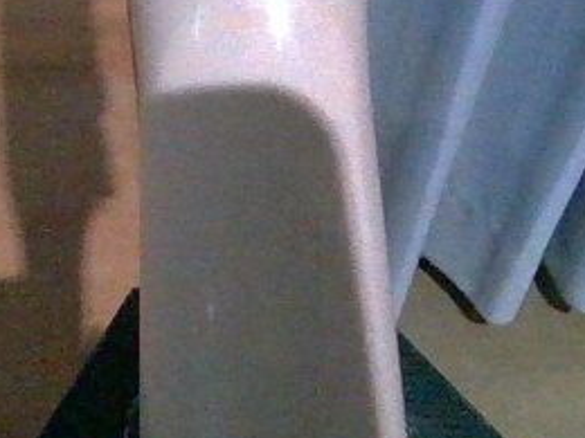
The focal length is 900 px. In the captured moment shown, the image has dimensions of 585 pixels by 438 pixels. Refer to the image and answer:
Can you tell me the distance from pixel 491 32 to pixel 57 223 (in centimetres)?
42.1

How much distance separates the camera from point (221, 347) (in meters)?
0.075

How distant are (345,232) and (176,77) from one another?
21 mm

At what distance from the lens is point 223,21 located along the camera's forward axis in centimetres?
8.3

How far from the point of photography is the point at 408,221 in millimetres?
843

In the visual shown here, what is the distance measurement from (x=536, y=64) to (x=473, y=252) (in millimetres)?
263

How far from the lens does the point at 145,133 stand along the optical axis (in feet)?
0.278

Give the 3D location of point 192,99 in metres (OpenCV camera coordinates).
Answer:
(-0.009, -0.011, 0.081)

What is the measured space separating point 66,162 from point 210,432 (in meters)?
0.328

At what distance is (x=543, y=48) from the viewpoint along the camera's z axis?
75.6 centimetres

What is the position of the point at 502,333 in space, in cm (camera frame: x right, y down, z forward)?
(23.2, 12.6, 106.9)

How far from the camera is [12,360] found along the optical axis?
327 mm

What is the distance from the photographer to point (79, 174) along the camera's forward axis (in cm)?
38.3

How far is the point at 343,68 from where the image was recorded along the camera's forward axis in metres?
0.084

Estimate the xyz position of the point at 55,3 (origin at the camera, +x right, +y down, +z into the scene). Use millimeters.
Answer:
(-126, -115, 458)

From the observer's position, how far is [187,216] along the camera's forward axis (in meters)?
0.078

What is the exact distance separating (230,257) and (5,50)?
15.29 inches

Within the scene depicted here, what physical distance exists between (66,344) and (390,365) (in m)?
0.273
